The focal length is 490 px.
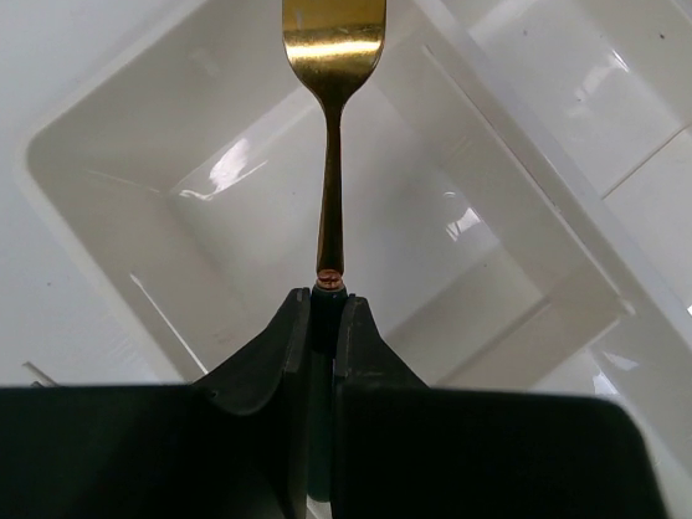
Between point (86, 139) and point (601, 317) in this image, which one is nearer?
point (86, 139)

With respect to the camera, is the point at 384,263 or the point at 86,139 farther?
the point at 384,263

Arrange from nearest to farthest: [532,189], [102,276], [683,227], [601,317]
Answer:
[102,276] < [532,189] < [601,317] < [683,227]

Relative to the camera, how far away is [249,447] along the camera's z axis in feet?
0.164

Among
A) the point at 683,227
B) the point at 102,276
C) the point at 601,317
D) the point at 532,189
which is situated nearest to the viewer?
the point at 102,276

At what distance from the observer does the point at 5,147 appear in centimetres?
24.5

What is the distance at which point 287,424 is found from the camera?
0.254 ft

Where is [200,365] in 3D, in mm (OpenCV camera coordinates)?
(-50, 36, 168)

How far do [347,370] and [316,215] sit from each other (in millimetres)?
160

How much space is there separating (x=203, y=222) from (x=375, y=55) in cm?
15.3

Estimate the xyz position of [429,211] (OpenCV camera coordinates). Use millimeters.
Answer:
(41, -24, 240)

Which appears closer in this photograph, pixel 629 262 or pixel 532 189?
pixel 629 262

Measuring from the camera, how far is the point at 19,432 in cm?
3.2

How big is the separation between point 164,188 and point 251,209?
0.137ft

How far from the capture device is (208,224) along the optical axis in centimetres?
24.1

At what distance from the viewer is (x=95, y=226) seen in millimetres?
169

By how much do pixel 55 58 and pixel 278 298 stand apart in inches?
6.56

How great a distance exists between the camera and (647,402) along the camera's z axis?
9.29 inches

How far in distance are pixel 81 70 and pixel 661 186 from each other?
295 mm

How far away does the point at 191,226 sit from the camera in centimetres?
23.9

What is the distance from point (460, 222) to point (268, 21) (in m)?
0.125

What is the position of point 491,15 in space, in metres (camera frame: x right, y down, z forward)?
(0.071, -0.119, 0.234)

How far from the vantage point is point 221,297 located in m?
0.228
